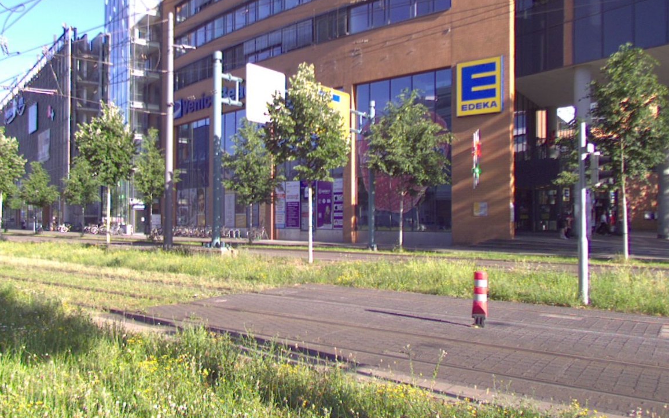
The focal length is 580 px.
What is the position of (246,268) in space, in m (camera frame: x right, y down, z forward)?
(-2.72, 1.79, 17.57)

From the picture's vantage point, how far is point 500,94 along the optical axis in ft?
110

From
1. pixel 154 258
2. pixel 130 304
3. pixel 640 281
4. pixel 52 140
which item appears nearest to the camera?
pixel 130 304

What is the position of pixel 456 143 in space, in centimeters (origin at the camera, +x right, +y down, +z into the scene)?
(692, -367, 3495)

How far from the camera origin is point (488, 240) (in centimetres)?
3394

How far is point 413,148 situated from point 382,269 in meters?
13.9

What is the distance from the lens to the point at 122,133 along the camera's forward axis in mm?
24056

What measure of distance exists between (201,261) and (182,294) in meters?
7.52

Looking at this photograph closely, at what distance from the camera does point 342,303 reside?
11.5 meters

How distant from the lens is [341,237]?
40.1m

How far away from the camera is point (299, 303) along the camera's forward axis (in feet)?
36.6

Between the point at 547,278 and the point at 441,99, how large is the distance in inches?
1029

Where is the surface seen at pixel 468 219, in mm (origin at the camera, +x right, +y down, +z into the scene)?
(7487, 550, 34506)

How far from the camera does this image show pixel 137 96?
5831 centimetres

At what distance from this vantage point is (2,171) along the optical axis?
30260mm

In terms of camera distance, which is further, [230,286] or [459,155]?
[459,155]

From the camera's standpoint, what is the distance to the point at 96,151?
23.5 m

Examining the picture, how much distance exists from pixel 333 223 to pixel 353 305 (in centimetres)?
2908

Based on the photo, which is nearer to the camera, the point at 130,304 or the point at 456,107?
the point at 130,304

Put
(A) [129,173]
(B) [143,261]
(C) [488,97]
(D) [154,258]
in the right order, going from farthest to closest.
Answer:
(C) [488,97]
(A) [129,173]
(D) [154,258]
(B) [143,261]

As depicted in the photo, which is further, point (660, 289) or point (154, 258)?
point (154, 258)

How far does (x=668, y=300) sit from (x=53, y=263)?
18.9 m

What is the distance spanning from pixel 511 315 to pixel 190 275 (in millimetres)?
9583
